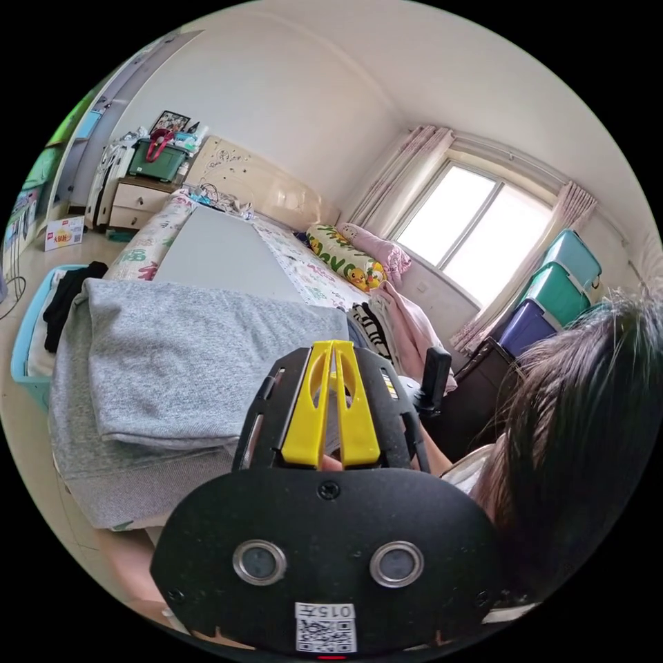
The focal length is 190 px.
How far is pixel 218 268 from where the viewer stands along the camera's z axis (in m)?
0.82

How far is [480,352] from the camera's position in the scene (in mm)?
1612

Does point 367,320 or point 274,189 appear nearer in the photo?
point 367,320

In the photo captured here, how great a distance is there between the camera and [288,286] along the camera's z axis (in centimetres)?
112.7

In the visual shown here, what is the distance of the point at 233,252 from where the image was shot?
1.09 meters

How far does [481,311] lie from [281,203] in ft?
13.30

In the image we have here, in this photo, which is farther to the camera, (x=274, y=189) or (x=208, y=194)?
(x=274, y=189)

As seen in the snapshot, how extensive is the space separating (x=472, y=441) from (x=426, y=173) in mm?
4692

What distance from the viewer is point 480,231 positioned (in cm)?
254.8

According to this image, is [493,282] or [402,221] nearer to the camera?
[493,282]

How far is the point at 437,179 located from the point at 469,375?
4.09 m

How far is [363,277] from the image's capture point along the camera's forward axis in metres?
2.60

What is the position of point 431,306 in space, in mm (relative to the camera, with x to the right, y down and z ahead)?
(1605, -514, 2913)

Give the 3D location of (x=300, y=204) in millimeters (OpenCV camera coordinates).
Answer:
(-717, -2861, 3526)

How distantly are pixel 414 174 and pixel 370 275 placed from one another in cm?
264.3

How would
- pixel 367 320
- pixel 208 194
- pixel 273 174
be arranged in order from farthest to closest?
pixel 273 174
pixel 208 194
pixel 367 320

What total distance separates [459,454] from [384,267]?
2.64 metres

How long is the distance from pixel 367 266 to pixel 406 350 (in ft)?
6.32

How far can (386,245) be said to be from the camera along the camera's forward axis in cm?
263.2

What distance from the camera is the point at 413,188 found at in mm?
2997

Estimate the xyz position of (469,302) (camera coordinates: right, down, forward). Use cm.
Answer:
(209.5, -54.8, 252.6)

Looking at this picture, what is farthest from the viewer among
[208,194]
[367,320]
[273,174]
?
[273,174]

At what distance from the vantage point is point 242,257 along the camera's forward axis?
1.10m
